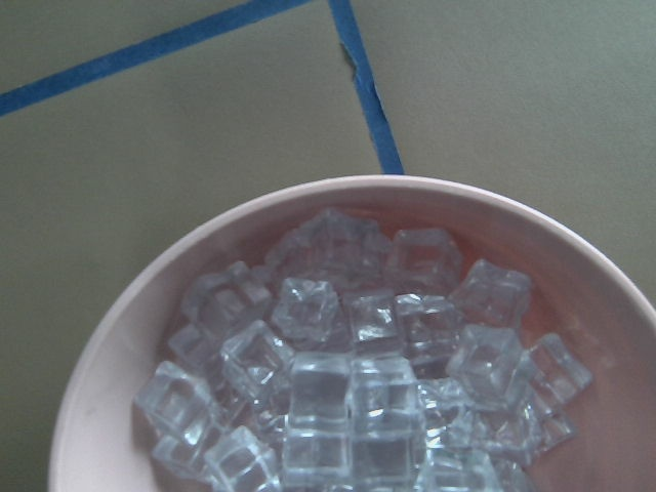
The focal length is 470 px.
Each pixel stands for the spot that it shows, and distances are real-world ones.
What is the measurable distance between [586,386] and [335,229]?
117 millimetres

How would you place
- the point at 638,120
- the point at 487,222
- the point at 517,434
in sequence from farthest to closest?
1. the point at 638,120
2. the point at 517,434
3. the point at 487,222

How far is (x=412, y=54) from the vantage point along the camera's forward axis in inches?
9.09

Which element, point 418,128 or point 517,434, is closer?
point 517,434

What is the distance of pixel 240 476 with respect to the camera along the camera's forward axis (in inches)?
7.38

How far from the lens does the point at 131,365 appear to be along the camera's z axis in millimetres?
171

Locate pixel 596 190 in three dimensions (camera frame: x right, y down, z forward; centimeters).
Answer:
(13.1, -2.7, 23.2)

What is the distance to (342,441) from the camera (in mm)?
181

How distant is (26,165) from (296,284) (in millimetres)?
164

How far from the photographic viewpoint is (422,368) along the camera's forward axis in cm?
18.4

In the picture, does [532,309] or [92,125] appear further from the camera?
[92,125]

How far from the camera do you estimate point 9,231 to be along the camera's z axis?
243mm

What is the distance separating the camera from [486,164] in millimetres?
233

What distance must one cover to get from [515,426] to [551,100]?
0.153 m

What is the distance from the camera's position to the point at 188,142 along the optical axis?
237mm

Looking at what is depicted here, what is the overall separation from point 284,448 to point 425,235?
0.099 meters

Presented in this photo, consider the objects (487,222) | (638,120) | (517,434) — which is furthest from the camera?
(638,120)

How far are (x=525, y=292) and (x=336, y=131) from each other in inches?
4.54

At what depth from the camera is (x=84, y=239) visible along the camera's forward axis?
24.2cm

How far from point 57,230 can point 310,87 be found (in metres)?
0.147

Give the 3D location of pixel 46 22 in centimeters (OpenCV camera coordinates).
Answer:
(-14.1, -11.1, 23.6)

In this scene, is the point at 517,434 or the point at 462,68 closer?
the point at 517,434

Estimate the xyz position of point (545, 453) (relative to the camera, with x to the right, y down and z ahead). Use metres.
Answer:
(0.091, 0.088, 0.199)
